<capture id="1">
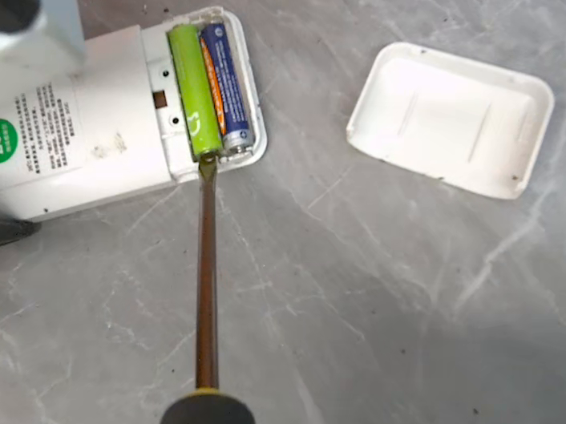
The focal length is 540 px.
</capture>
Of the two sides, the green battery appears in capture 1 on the left.
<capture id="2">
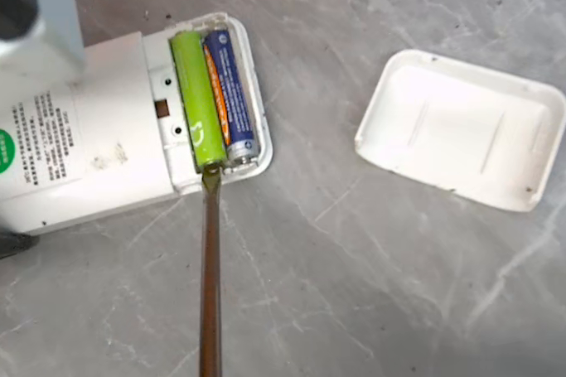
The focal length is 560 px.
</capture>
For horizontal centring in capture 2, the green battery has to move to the right.
